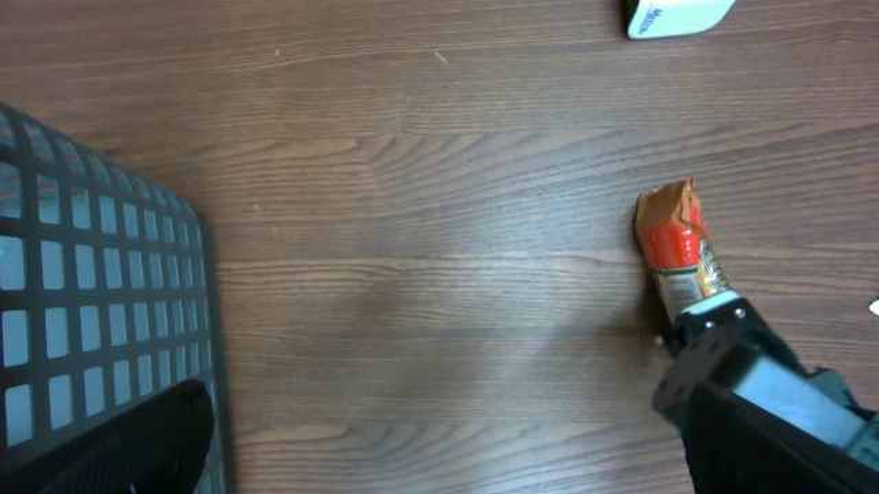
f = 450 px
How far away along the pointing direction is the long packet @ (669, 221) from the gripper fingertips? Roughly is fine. 28 centimeters
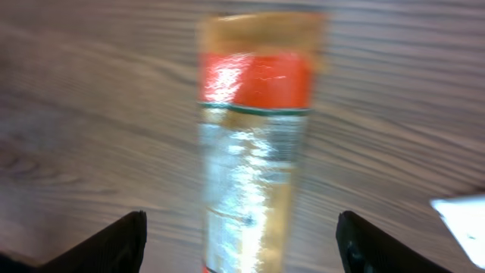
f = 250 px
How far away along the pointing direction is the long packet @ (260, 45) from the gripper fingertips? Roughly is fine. 12 centimeters
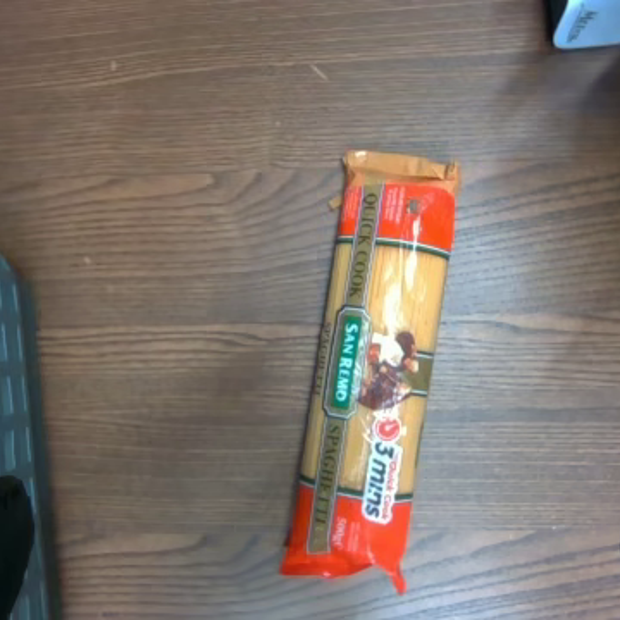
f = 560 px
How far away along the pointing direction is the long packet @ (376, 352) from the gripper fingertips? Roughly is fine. 28 centimeters
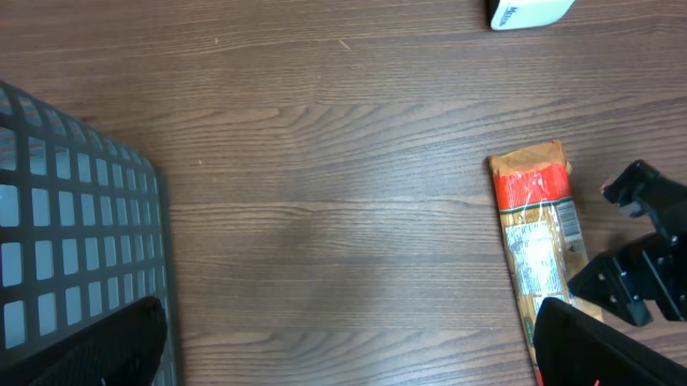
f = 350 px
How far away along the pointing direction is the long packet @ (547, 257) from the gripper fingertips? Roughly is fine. 25 centimeters
